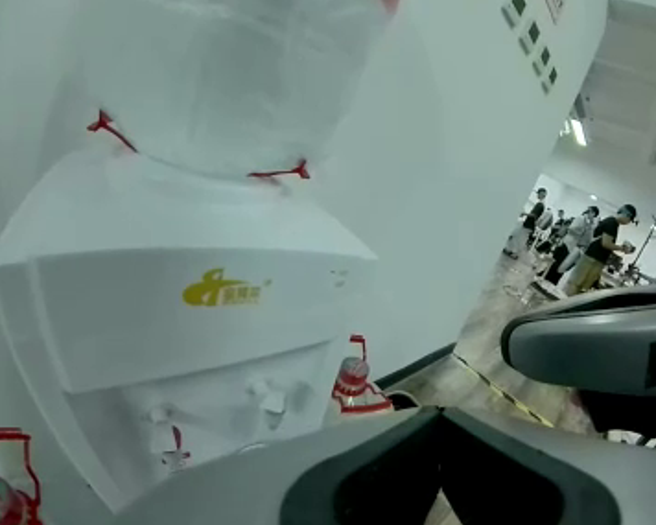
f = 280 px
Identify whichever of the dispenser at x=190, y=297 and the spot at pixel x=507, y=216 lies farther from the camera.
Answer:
The spot at pixel x=507, y=216.
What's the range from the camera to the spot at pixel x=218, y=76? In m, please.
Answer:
~0.176 m.
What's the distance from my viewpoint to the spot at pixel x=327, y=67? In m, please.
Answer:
~0.204 m.
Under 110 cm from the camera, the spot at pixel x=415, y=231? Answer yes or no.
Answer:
Yes.
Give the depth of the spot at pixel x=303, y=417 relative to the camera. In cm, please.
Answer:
~38.0 cm.
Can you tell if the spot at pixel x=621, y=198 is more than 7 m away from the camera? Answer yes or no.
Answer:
No.
